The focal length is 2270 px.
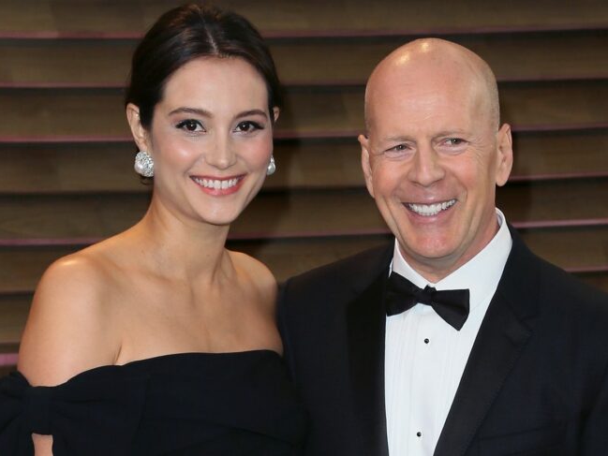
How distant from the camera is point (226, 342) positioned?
5.33 m

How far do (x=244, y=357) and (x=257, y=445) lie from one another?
0.22 meters

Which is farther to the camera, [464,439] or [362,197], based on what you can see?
[362,197]

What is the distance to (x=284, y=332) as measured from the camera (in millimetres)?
5488

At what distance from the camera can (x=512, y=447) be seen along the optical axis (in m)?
4.48

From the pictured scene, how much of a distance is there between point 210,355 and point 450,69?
885 mm

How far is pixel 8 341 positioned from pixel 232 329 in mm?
2472

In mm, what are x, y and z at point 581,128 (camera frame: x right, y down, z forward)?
(1007, -361, 8248)

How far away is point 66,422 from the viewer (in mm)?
4720

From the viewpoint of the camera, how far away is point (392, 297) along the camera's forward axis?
193 inches

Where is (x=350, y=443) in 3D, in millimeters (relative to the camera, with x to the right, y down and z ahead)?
(99, 456, 4808)

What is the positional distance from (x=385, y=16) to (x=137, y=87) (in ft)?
9.48

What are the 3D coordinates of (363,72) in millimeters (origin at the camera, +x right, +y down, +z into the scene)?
(205, -541, 7898)

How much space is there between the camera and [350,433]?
15.9 ft

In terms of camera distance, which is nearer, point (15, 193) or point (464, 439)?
point (464, 439)

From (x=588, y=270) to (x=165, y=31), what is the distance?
11.2 feet

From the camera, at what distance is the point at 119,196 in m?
7.98

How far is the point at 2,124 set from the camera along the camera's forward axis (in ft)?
25.2

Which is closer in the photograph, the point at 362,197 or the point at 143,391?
the point at 143,391

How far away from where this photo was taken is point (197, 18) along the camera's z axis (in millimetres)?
5165

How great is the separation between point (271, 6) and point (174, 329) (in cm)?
294
